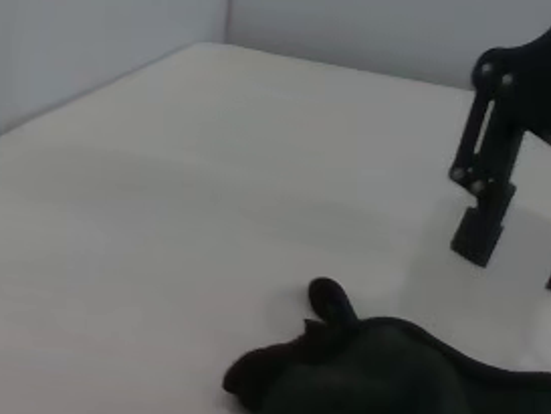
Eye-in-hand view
From the camera's point of view, is pixel (65, 73) more than 350 millimeters away? -> yes
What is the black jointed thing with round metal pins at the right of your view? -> A robot gripper finger
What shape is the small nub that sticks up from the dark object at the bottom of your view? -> Rounded, like a small knob
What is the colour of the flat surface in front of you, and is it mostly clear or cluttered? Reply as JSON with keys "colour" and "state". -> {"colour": "white", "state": "mostly clear"}
what depth is the spot seen at (398, 406) at
Measure in mm. Digits only. -> 458
